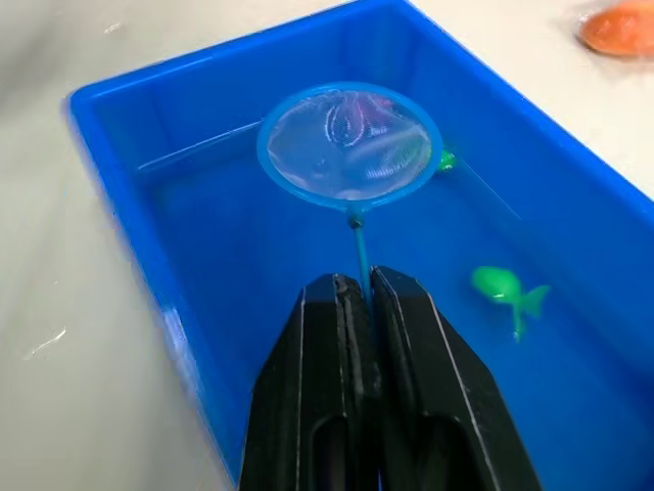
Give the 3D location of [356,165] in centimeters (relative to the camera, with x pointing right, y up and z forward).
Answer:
(1.1, 3.1, 15.8)

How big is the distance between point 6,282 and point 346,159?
209 mm

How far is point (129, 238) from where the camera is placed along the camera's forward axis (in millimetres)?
156

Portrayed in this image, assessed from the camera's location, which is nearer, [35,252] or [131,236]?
[131,236]

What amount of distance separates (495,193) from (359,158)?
0.10 meters

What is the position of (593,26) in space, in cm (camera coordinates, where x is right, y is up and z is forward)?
(23.3, 18.9, 34.3)

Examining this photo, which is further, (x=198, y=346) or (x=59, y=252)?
(x=59, y=252)

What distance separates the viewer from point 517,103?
0.628 feet

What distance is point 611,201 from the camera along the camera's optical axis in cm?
16.9

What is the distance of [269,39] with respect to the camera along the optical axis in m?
0.21

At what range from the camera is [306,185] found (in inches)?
6.11

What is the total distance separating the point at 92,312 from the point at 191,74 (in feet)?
0.45

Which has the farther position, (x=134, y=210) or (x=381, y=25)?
(x=381, y=25)

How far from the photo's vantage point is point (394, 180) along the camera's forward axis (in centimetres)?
15.3

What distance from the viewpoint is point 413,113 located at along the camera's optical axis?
0.17m

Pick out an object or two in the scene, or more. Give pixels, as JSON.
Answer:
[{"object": "mesh", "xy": [349, 142]}]

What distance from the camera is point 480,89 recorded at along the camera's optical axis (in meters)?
0.20

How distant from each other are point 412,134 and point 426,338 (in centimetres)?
11.7
